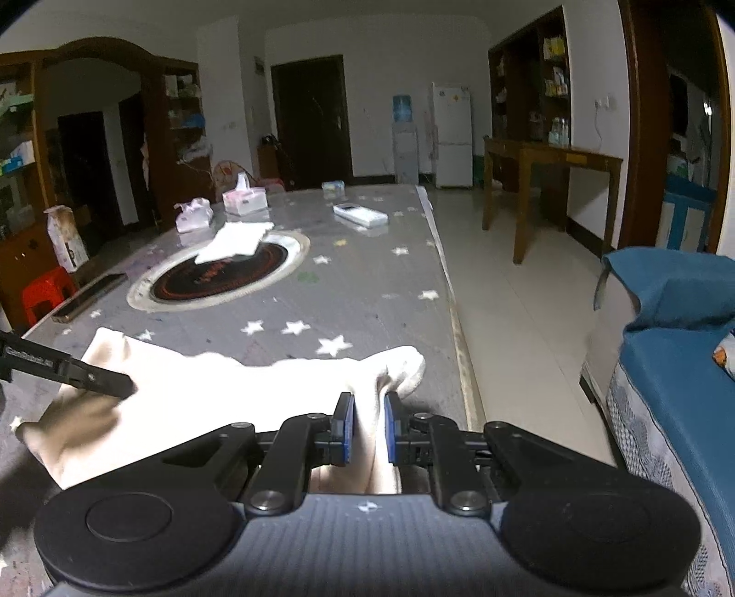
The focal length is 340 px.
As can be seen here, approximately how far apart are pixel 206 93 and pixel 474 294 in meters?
3.99

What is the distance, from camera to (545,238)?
2.44 metres

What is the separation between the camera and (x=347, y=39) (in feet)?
11.55

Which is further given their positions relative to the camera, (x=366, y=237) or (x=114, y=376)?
(x=366, y=237)

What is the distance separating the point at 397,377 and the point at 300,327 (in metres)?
0.18

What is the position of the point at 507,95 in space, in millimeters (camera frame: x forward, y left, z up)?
(3286, -1722, 2737)

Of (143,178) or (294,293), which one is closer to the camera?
(294,293)

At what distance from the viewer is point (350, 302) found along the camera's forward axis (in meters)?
0.37

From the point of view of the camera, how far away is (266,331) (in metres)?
0.33

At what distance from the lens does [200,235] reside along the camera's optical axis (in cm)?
70.0

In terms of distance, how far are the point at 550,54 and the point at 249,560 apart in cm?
358.4

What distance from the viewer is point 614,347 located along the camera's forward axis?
32.58 inches

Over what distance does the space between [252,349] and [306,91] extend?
491.3 centimetres

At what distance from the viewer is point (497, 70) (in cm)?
340.6

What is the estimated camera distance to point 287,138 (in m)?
4.28

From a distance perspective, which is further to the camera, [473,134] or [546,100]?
[473,134]

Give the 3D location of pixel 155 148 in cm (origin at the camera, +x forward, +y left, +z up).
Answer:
(291.7, 235.0, 189.4)
